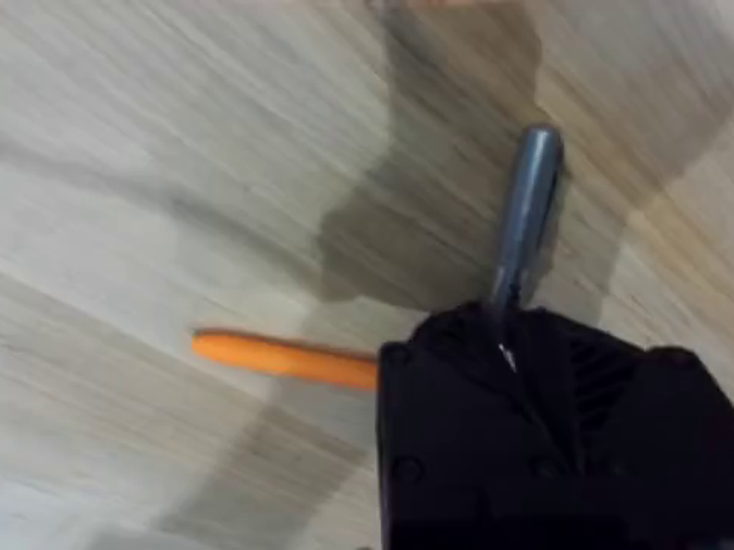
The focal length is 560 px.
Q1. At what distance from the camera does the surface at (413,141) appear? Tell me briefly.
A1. The distance between the lens and the surface at (413,141) is 166 millimetres.

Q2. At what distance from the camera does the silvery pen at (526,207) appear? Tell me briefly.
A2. The distance between the lens and the silvery pen at (526,207) is 190 millimetres.

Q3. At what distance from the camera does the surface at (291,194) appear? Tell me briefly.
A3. The distance between the lens and the surface at (291,194) is 170 millimetres.

